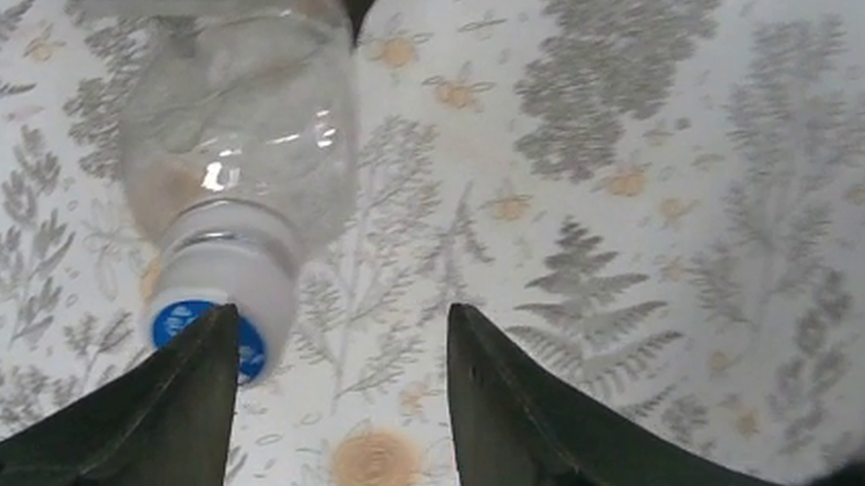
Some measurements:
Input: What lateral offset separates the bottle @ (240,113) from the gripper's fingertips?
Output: 2.4 cm left
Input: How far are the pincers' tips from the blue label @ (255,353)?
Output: 2.5 cm
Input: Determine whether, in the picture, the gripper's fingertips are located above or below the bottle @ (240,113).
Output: below
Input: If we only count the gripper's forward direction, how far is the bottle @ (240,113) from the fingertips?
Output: 6.0 cm
